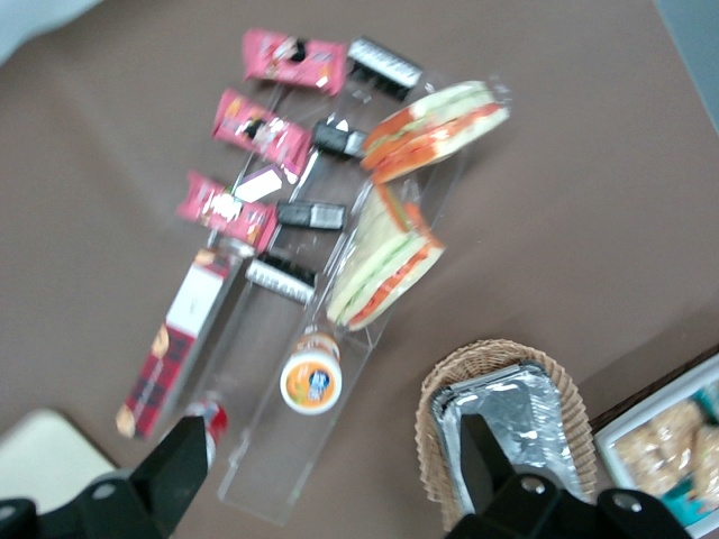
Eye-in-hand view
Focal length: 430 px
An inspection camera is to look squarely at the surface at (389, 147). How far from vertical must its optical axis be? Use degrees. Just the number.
66
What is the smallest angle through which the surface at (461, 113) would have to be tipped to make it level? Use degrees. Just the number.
42
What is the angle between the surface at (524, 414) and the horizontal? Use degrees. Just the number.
1
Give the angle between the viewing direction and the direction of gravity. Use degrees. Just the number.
6
